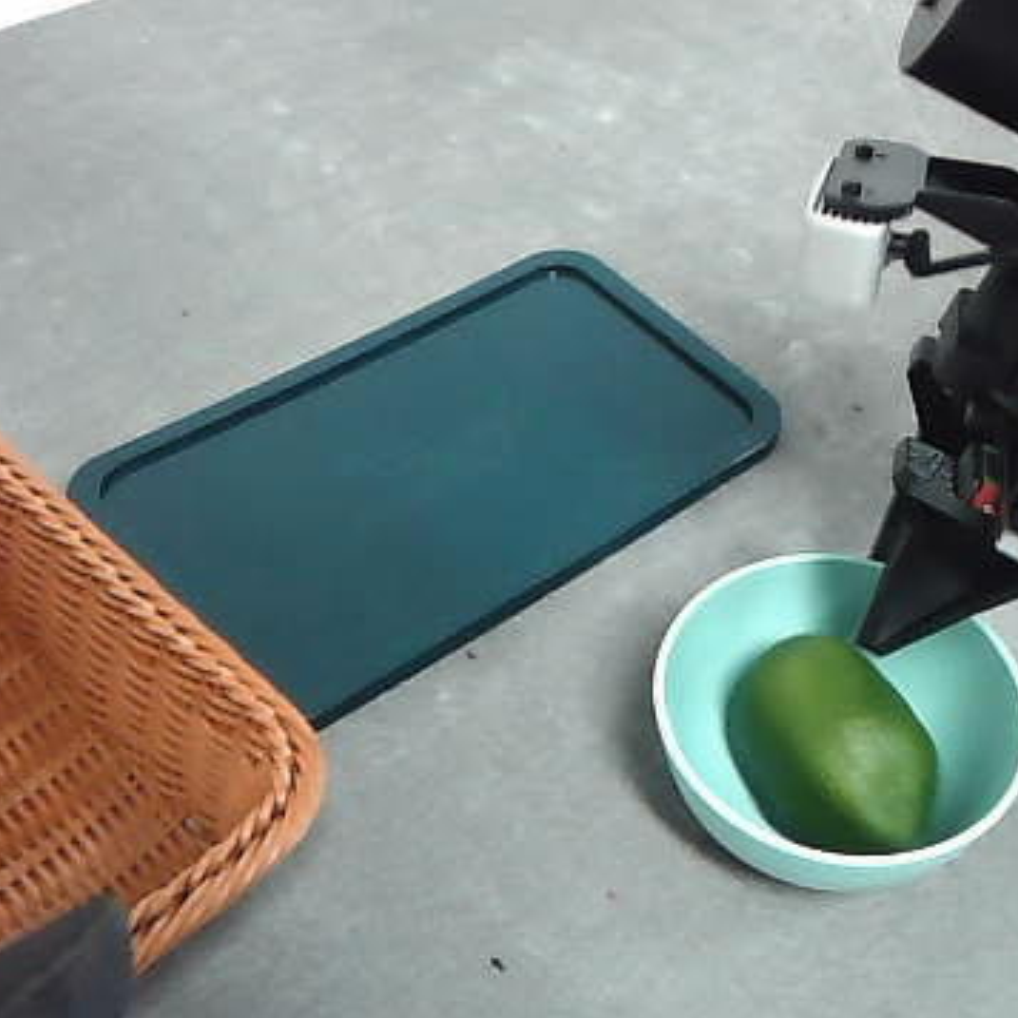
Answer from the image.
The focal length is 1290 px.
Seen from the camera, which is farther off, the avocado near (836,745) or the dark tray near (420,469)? The dark tray is further.
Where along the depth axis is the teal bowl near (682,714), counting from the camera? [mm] Depth: 434mm.
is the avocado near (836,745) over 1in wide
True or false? True
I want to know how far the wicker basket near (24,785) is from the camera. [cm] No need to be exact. Maybe 43cm.
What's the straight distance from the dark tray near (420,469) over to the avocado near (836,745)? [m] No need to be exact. Straight line: 0.22m.
